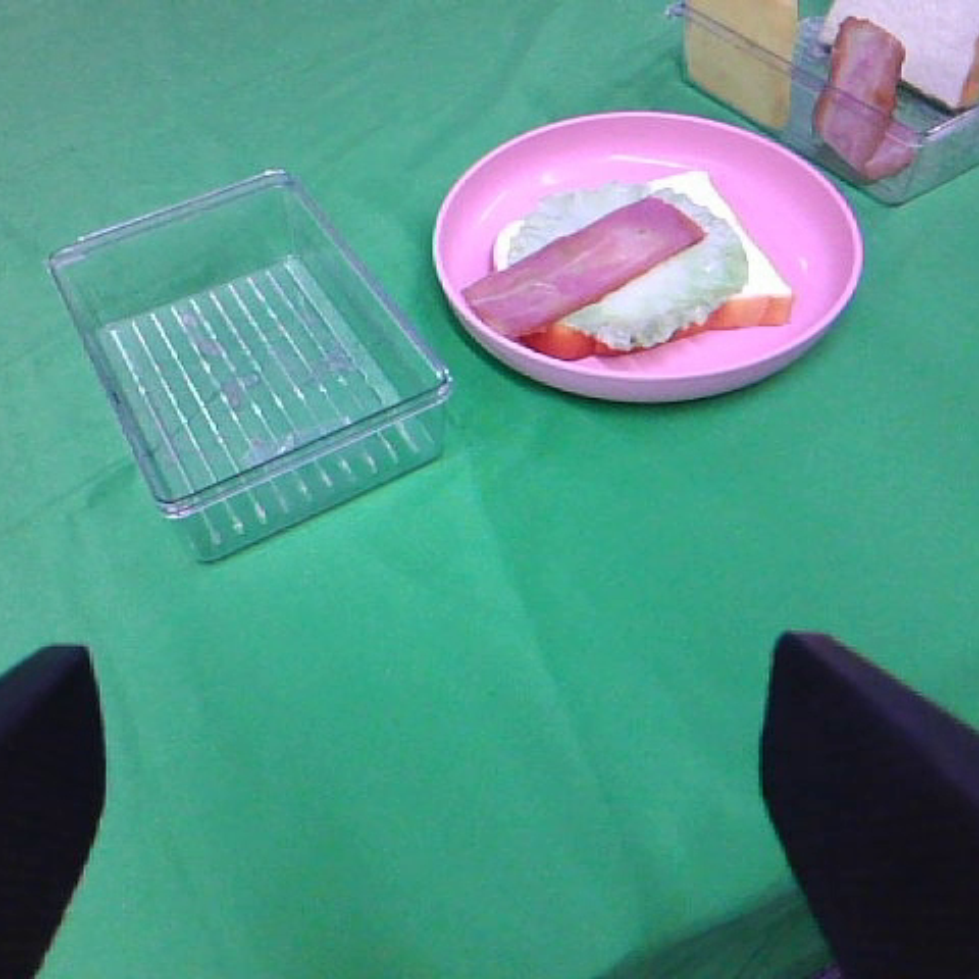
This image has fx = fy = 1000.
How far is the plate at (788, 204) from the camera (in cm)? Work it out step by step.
True span ≈ 20.7 cm
Edges: (435, 256), (861, 256)
Span in the image = 861 - 435 = 426 px
Depth = focal length * true span / span in the image = 1000 * 20.7 / 426 = 48.6 cm
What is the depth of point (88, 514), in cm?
45.7
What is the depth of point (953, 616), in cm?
39.6
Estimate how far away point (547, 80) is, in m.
0.67
